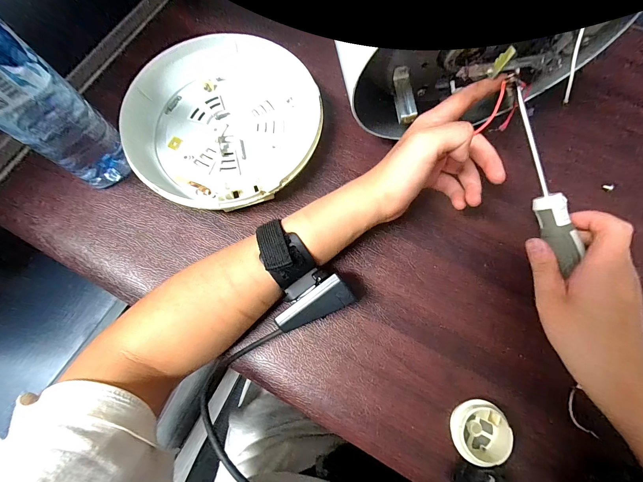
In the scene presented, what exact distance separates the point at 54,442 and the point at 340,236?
0.701ft

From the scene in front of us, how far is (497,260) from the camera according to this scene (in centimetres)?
30.3

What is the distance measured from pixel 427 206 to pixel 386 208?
3.88 inches

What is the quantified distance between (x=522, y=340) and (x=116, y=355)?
1.111 ft

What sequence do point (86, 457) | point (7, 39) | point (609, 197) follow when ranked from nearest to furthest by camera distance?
point (86, 457)
point (7, 39)
point (609, 197)

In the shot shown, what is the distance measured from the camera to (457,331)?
11.24 inches

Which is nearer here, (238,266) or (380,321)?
(238,266)

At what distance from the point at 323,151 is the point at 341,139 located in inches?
0.96

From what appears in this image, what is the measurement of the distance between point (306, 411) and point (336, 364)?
0.048 m

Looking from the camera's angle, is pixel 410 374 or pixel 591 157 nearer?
pixel 410 374

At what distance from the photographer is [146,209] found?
0.327 m

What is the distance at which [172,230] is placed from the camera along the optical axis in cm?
31.7

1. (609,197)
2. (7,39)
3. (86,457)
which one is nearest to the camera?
(86,457)

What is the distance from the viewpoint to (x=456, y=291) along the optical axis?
296 millimetres

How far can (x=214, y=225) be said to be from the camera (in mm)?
319

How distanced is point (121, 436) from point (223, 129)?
288mm

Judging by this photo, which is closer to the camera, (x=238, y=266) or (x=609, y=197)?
(x=238, y=266)

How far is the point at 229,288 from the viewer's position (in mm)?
232

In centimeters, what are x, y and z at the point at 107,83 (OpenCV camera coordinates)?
(-26.8, -19.8, 38.1)

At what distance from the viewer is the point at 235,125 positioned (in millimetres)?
341

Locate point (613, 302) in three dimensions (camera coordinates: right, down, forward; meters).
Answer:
(0.207, 0.044, 0.215)

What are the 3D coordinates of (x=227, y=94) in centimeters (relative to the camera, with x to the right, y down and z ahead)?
(-11.0, -17.1, 35.6)

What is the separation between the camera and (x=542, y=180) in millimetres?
256
